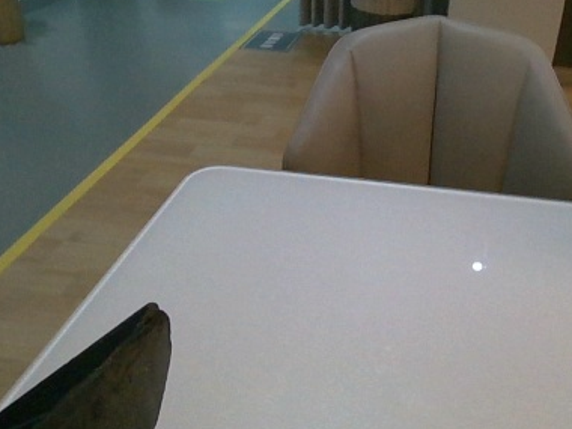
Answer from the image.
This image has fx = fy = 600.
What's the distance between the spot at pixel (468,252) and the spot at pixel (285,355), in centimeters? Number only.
27.6

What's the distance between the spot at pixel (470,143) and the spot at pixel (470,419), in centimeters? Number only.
47.4

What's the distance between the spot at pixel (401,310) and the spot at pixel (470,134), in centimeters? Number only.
36.0

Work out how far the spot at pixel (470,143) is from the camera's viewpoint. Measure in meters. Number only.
0.859

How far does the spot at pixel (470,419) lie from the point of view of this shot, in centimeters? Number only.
49.2

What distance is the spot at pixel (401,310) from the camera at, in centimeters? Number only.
61.1

